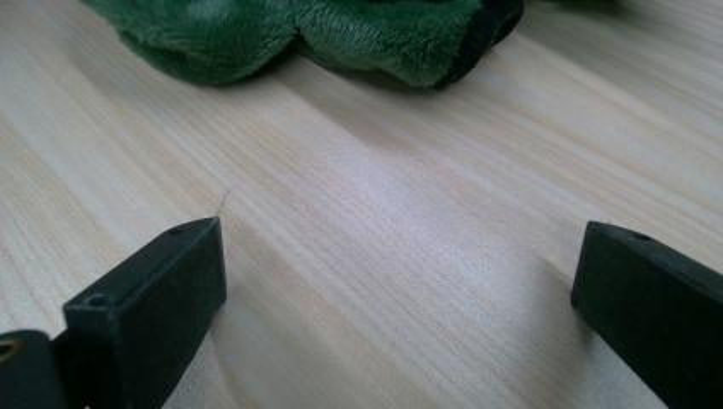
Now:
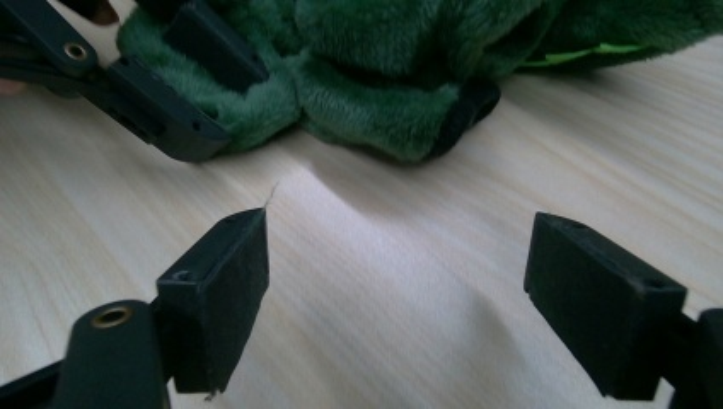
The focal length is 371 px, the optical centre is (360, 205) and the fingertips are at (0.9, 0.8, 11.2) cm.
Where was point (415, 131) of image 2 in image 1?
[432, 47]
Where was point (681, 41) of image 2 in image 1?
out of view
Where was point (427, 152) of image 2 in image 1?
[443, 74]
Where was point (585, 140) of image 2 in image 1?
[610, 67]
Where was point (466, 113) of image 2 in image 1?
[489, 26]
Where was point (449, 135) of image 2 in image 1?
[469, 53]
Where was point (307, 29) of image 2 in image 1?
out of view
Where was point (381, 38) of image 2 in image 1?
out of view
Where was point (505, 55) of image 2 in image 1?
out of view
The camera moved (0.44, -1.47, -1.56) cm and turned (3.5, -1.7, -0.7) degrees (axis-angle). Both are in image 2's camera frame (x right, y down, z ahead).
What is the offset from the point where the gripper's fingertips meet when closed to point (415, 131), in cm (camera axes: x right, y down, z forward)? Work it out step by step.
Same point in image 1: (432, 47)
Lens distortion: small
With the camera's turn undone = (432, 47) rotated by (-3.5, 1.7, 0.7) degrees = (443, 73)
Disparity in y = 73 − 131 = -58 px
Pixels from centre = 73 − 205 = -132 px
Depth = (focal length × move down − pixels from centre × move ahead) ÷ disparity = (371 × (-1.47) − (-132) × (-1.56)) ÷ (-58) = (-545.37 − 205.92) ÷ (-58) = -751.29 ÷ (-58) = 13.0 cm
Right of the camera = (x − centre x) × depth ÷ focal length = (415 − 360) × 13.0 ÷ 371 = 1.9 cm
Down from the camera = (y − centre y) × depth ÷ focal length = (131 − 205) × 13.0 ÷ 371 = -2.6 cm
Offset = (right, down, depth) − fingertips = (1.9, -2.6, 13.0) − (0.9, 0.8, 11.2) = (1.0, -3.4, 1.8) cm
Would the fingertips close on that exact spot? no
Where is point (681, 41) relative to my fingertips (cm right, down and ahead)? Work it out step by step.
Same point in image 1: out of view, so can't triangulate
Depth by eye ≈ 12.8 cm
Right of the camera = (x − centre x) × depth ÷ focal length = (681 − 360) × 12.8 ÷ 371 = 11.1 cm
Down from the camera = (y − centre y) × depth ÷ focal length = (41 − 205) × 12.8 ÷ 371 = -5.7 cm
Offset = (right, down, depth) − fingertips = (11.1, -5.7, 12.8) − (0.9, 0.8, 11.2) = (10.2, -6.5, 1.6) cm
Would the fingertips close on that exact spot? no
